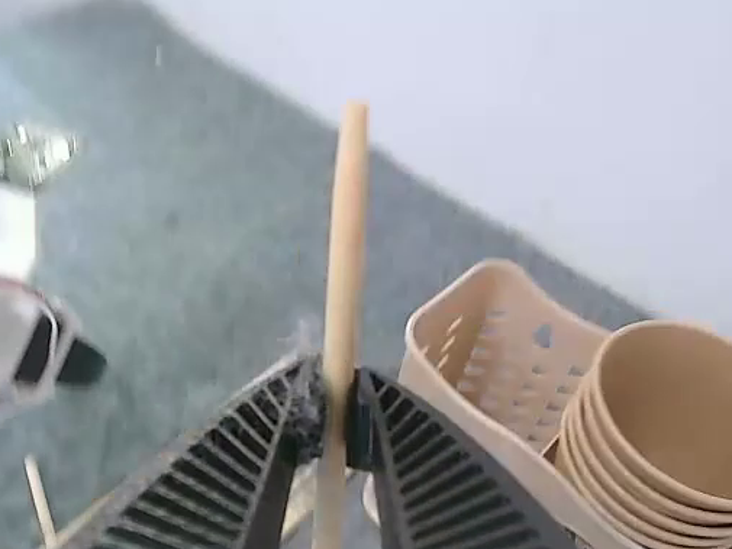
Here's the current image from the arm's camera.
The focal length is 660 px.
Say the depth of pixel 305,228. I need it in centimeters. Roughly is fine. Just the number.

60

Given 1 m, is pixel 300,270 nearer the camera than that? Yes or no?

Yes

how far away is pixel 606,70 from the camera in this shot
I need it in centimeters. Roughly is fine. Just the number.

48

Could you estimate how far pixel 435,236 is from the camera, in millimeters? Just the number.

582

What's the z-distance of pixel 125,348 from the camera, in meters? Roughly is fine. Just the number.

0.49

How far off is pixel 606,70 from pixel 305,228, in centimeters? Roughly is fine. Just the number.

28

